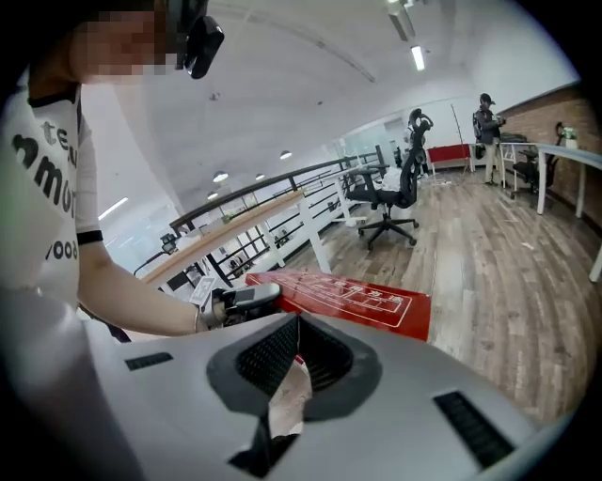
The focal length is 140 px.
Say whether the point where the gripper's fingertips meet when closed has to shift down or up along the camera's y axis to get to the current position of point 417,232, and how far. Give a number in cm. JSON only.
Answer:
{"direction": "up", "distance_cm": 14.7}

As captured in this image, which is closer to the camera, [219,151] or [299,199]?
[299,199]

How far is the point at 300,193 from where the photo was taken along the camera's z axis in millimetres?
893

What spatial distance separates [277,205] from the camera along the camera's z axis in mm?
790

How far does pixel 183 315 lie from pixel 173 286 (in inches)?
64.85

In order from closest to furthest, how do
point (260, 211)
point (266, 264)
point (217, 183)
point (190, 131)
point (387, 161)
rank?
point (260, 211)
point (266, 264)
point (190, 131)
point (387, 161)
point (217, 183)

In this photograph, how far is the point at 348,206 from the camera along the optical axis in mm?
2727

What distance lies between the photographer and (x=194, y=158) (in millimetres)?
3523

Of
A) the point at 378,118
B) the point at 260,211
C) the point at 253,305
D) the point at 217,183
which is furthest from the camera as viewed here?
the point at 217,183

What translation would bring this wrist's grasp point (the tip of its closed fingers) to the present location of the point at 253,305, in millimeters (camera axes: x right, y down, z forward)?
(-70, 53, 109)

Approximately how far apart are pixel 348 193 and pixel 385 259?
0.679 meters

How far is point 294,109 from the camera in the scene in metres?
3.784

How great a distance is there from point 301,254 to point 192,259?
138.2 cm

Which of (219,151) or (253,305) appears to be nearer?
(253,305)

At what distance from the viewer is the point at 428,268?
81.7cm

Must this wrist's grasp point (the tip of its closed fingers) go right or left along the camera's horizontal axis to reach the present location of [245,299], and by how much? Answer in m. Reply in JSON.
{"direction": "left", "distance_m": 0.085}

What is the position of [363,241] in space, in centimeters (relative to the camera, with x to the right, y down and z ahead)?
(69.3, 0.4, 148.5)

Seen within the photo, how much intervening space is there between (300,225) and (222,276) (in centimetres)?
127.0

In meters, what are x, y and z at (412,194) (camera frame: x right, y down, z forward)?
(0.913, -0.382, 0.954)

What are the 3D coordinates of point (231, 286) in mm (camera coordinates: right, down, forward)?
(-758, 493, 1448)

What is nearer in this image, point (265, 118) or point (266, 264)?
point (266, 264)

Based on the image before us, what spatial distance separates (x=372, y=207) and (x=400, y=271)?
0.725 m

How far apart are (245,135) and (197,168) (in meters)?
2.062

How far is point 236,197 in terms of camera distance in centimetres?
145.2

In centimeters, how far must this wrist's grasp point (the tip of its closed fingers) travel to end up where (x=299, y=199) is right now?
86.2

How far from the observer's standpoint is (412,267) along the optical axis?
90.0 cm

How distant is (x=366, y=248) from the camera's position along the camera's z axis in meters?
1.351
